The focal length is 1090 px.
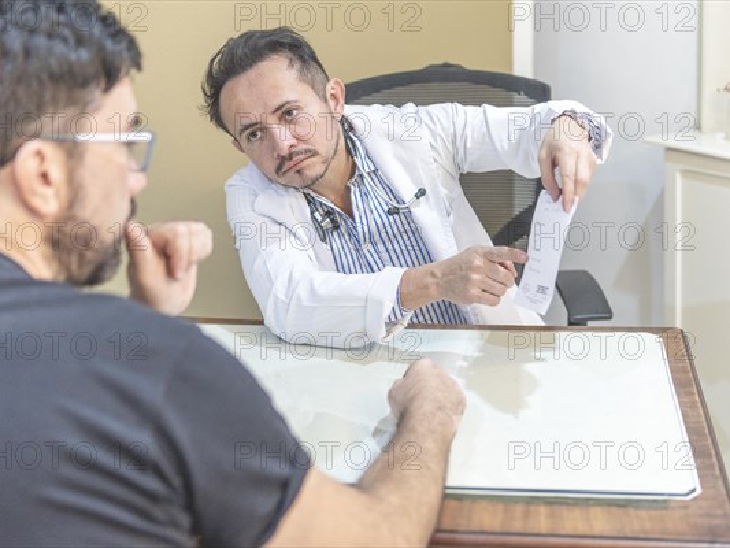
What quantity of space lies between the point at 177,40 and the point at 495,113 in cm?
105

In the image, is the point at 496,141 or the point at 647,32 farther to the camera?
the point at 647,32

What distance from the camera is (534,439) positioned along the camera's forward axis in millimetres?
1505

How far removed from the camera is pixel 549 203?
180 centimetres

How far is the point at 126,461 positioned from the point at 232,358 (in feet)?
0.46

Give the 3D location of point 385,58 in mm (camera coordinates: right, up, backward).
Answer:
(58, 605, -3070)

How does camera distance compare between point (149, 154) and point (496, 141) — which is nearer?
point (149, 154)

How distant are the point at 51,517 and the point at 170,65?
215 cm

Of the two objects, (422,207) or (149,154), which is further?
(422,207)

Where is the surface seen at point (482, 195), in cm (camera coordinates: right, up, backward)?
(27, 18, -248)

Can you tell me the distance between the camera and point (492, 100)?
2431mm

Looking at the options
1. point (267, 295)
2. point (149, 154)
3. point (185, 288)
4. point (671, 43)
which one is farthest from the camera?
point (671, 43)

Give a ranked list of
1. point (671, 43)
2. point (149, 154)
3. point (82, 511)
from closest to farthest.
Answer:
1. point (82, 511)
2. point (149, 154)
3. point (671, 43)

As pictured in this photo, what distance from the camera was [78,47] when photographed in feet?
3.58

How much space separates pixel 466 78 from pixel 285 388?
1003 millimetres

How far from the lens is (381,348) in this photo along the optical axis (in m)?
1.91

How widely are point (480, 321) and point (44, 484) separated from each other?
1.38 m

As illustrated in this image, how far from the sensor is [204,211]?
3111mm

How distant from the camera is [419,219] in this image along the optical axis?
224 centimetres

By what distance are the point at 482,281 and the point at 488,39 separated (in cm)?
139

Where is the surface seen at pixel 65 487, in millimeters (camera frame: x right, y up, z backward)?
(-274, -195, -1001)

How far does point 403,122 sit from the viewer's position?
2.35 metres

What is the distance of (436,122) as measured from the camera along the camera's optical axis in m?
2.36
